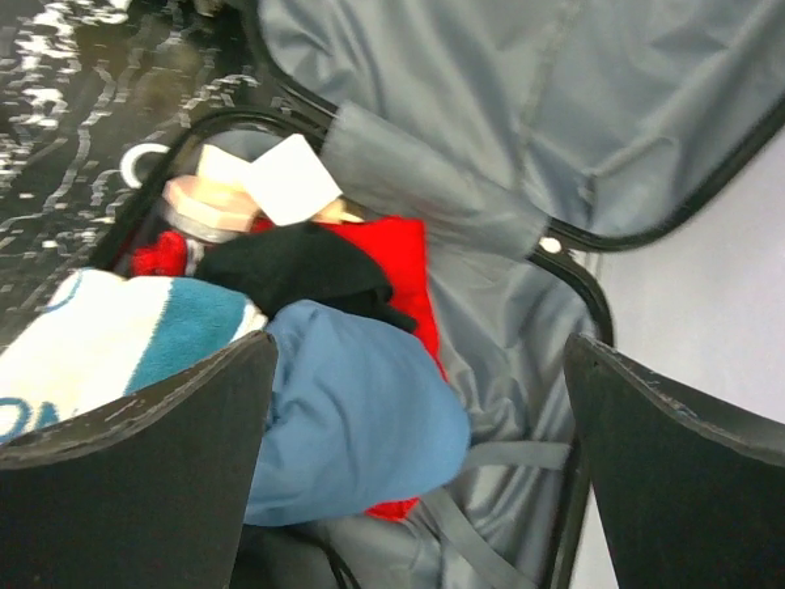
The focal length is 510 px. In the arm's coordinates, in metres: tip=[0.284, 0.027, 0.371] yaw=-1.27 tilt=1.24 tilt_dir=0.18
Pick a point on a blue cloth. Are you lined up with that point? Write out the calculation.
Blue cloth: at (368, 426)
Where the gripper would land if lowered straight down: (328, 403)
Gap right in the image: about 0.026 m
Gap up in the image: about -0.010 m
Image right, in the arm's axes = (cos(yaw), sin(yaw)) = (cos(-1.27), sin(-1.27)) = (0.296, -0.955)
Image up, in the arm's axes = (-sin(yaw), cos(yaw)) = (0.955, 0.296)
Move = gap right * image right + gap up * image up = 0.026 * (0.296, -0.955) + (-0.010) * (0.955, 0.296) = (-0.002, -0.028) m
New position = tip + move = (0.284, 0.027) + (-0.002, -0.028) = (0.282, -0.001) m
Length of the move = sqrt((-0.002)^2 + (-0.028)^2) = 0.028 m
Lined up (within 0.02 m)? 0.028 >= 0.02, so no
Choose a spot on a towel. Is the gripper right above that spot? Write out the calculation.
Towel: at (111, 334)
Where the gripper would land if lowered straight down: (328, 403)
Gap right in the image: about -0.115 m
Gap up in the image: about 0.034 m
Image right, in the arm's axes = (cos(yaw), sin(yaw)) = (cos(-1.27), sin(-1.27)) = (0.296, -0.955)
Image up, in the arm's axes = (-sin(yaw), cos(yaw)) = (0.955, 0.296)
Move = gap right * image right + gap up * image up = -0.115 * (0.296, -0.955) + 0.034 * (0.955, 0.296) = (-0.002, 0.120) m
New position = tip + move = (0.284, 0.027) + (-0.002, 0.120) = (0.282, 0.147) m
Length of the move = sqrt((-0.002)^2 + 0.120^2) = 0.120 m
Lined up (within 0.02 m)? 0.120 >= 0.02, so no
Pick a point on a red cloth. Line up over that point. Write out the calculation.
Red cloth: at (390, 241)
Where the gripper would land if lowered straight down: (328, 403)
Gap right in the image: about 0.067 m
Gap up in the image: about 0.157 m
Image right, in the arm's axes = (cos(yaw), sin(yaw)) = (cos(-1.27), sin(-1.27)) = (0.296, -0.955)
Image up, in the arm's axes = (-sin(yaw), cos(yaw)) = (0.955, 0.296)
Move = gap right * image right + gap up * image up = 0.067 * (0.296, -0.955) + 0.157 * (0.955, 0.296) = (0.170, -0.018) m
New position = tip + move = (0.284, 0.027) + (0.170, -0.018) = (0.454, 0.009) m
Length of the move = sqrt(0.170^2 + (-0.018)^2) = 0.171 m
Lined up to begin with (within 0.02 m)? 0.171 >= 0.02, so no
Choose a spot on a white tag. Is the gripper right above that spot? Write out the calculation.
White tag: at (289, 182)
Where the gripper would land if lowered straight down: (328, 403)
Gap right in the image: about -0.028 m
Gap up in the image: about 0.173 m
Image right, in the arm's axes = (cos(yaw), sin(yaw)) = (cos(-1.27), sin(-1.27)) = (0.296, -0.955)
Image up, in the arm's axes = (-sin(yaw), cos(yaw)) = (0.955, 0.296)
Move = gap right * image right + gap up * image up = -0.028 * (0.296, -0.955) + 0.173 * (0.955, 0.296) = (0.157, 0.078) m
New position = tip + move = (0.284, 0.027) + (0.157, 0.078) = (0.441, 0.105) m
Length of the move = sqrt(0.157^2 + 0.078^2) = 0.175 m
Lined up (within 0.02 m)? 0.175 >= 0.02, so no
